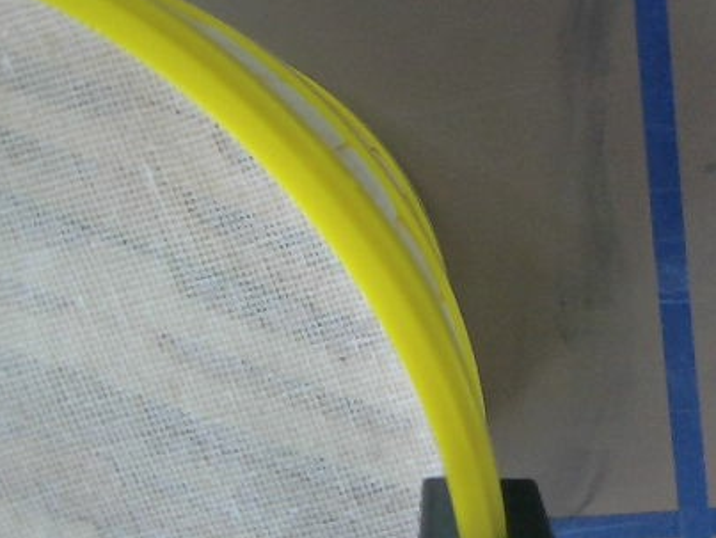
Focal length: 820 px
closest between the spot at 281,462 and the spot at 606,80 = spot at 281,462
the spot at 292,253 distance from lens (millimeters) = 150
nearer the camera, the spot at 7,466 or the spot at 389,39 = spot at 7,466
nearest pick (the spot at 361,423, the spot at 542,18) = spot at 361,423
